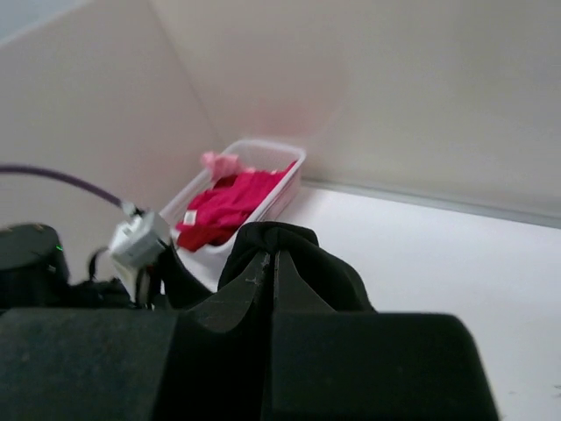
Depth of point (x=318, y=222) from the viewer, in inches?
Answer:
Approx. 32.2 in.
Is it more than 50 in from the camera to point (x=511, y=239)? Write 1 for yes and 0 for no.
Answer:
0
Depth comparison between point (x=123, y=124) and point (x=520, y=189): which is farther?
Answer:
Point (x=123, y=124).
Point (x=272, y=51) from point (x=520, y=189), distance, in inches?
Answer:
Approx. 21.8 in.
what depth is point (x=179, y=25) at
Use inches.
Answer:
Approx. 30.6 in.
